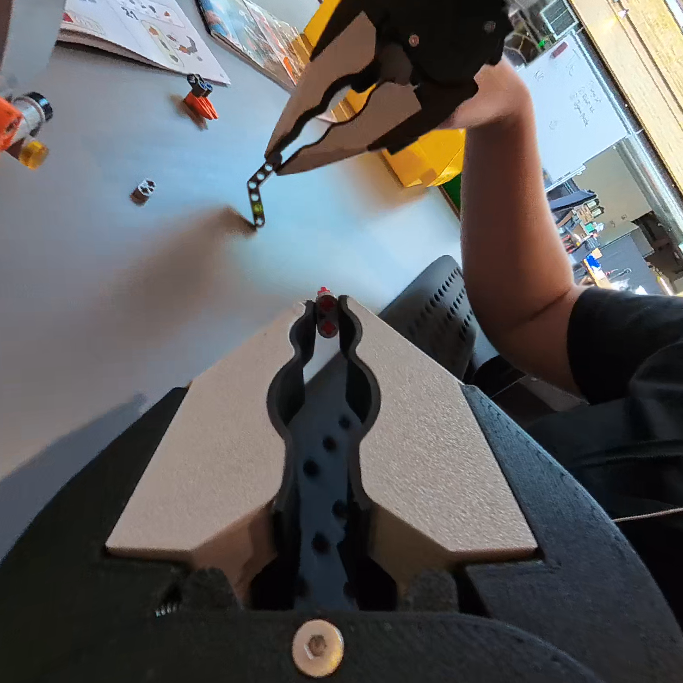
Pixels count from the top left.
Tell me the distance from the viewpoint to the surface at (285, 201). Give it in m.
0.347 meters
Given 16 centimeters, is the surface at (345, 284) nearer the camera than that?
no
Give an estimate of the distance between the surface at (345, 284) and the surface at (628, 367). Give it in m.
0.247 meters
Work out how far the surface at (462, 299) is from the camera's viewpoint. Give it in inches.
20.7 inches
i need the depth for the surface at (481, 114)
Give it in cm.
30.3 centimeters
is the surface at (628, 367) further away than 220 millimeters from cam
yes
